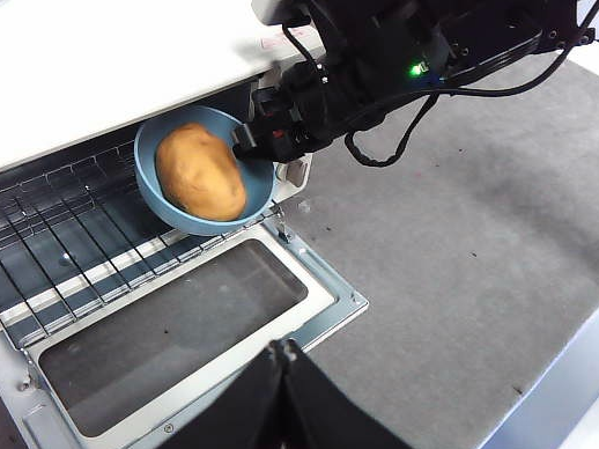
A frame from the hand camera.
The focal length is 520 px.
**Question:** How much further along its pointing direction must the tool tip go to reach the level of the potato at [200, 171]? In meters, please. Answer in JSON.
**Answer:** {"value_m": 0.320}

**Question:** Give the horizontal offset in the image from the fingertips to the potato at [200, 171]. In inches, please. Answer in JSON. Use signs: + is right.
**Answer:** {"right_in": -2.7}

